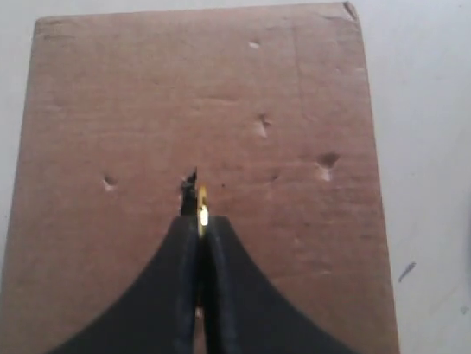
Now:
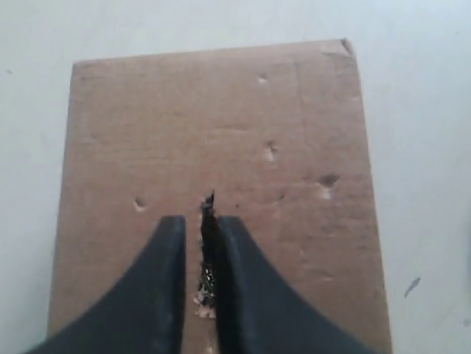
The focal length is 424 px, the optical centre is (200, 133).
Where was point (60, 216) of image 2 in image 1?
[14, 195]
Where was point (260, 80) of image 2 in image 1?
[252, 46]
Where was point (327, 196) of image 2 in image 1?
[327, 177]
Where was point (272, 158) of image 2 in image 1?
[264, 134]
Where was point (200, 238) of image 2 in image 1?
hidden
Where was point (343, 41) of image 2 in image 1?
[345, 4]
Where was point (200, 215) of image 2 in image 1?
[180, 196]
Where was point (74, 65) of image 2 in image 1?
[38, 21]
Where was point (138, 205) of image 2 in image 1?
[108, 183]
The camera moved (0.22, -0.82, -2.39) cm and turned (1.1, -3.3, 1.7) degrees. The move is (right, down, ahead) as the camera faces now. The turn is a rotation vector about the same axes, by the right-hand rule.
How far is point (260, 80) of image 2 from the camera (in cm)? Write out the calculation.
In image 1: (252, 46)
Lens distortion: small
Corrected for the turn = (252, 46) rotated by (-1.1, 3.3, -1.7) degrees = (274, 52)
Disparity in y = 52 − 80 = -28 px
Pixels from centre = 52 − 133 = -81 px
Depth = (focal length × move down − pixels from centre × move ahead) ÷ disparity = (424 × (-0.82) − (-81) × (-2.39)) ÷ (-28) = (-347.68 − 193.59) ÷ (-28) = -541.27 ÷ (-28) = 19.3 cm
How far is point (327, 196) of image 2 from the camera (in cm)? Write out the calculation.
In image 1: (327, 177)
Lens distortion: small
Corrected for the turn = (327, 177) rotated by (-1.1, 3.3, -1.7) degrees = (356, 182)
Disparity in x = 356 − 327 = 29 px
Pixels from centre = 356 − 200 = 156 px
Depth = (focal length × move right − pixels from centre × move ahead) ÷ disparity = (424 × 0.22 − 156 × (-2.39)) ÷ 29 = (93.28 − (-372.84)) ÷ 29 = 466.12 ÷ 29 = 16.1 cm
